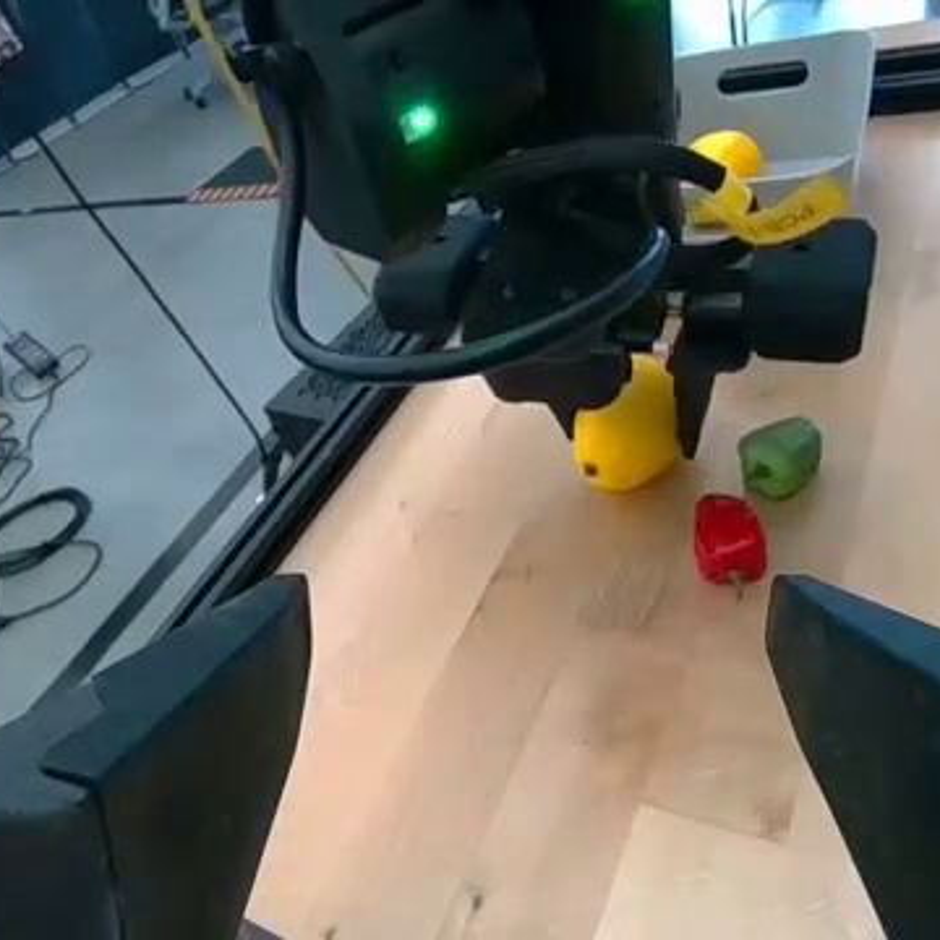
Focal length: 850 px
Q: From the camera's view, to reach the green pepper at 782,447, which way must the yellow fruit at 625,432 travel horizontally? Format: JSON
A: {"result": "right"}
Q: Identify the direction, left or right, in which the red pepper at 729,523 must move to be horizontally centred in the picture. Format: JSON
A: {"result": "left"}
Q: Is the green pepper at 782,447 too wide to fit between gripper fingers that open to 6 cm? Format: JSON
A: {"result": false}
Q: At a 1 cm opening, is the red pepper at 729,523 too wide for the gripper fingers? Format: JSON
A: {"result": true}
